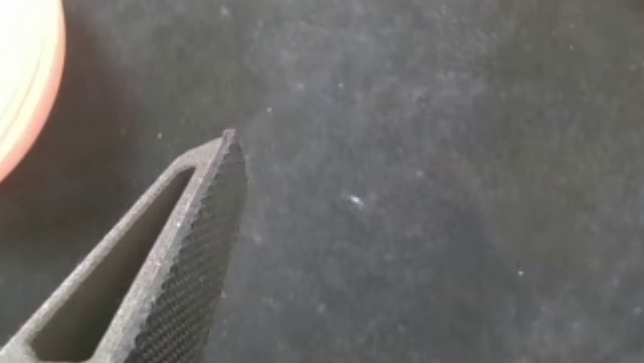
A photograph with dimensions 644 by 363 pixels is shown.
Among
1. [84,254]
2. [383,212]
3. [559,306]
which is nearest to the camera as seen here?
[559,306]

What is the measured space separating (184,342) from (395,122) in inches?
5.70

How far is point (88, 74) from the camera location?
260 millimetres

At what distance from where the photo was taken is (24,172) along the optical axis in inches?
10.09

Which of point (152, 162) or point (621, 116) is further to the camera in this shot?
point (152, 162)

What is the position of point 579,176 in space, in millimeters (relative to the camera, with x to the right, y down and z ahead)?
(87, -2, 209)

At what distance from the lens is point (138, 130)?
250mm

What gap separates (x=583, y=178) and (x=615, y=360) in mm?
60

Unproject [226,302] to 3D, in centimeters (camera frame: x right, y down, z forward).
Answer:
(-3.1, 4.1, 22.8)

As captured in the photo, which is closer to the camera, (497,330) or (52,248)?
(497,330)

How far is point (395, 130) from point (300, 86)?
3.9 centimetres

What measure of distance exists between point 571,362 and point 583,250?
36 millimetres

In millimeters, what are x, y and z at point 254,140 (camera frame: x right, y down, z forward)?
(-23, -14, 239)

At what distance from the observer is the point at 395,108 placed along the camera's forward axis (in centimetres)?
22.9

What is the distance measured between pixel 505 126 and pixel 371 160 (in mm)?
48

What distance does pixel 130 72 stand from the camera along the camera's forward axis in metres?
0.256

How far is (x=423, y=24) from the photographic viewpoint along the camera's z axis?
0.234 meters

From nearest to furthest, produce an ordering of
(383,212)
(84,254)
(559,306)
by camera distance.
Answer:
(559,306) → (383,212) → (84,254)

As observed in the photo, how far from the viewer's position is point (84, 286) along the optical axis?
9.3 cm

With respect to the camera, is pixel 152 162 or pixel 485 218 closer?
pixel 485 218

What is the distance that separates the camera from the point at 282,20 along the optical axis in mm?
247

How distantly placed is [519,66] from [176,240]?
0.161 meters

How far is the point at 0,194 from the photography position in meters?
0.256
